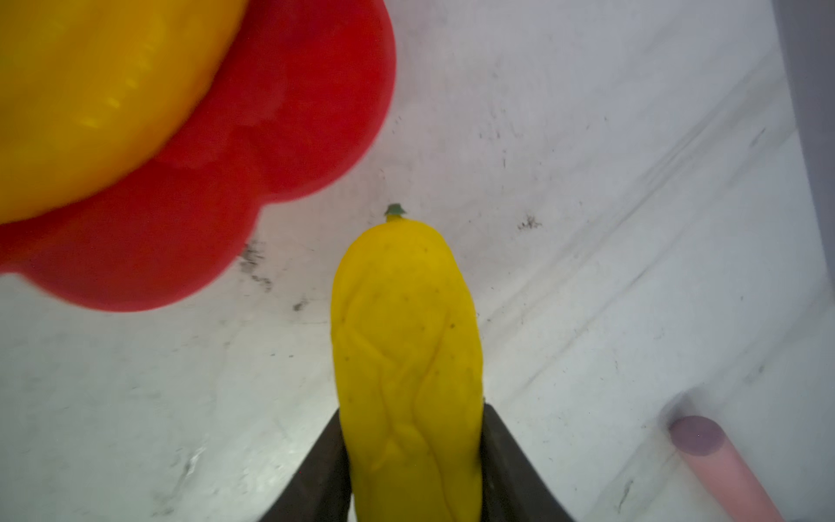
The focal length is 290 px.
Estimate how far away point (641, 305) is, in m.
0.180
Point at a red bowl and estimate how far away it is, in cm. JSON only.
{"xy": [163, 211], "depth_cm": 13.0}
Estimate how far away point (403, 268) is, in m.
0.071
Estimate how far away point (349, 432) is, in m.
0.070
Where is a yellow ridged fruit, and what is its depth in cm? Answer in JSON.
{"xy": [404, 329], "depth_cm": 6.8}
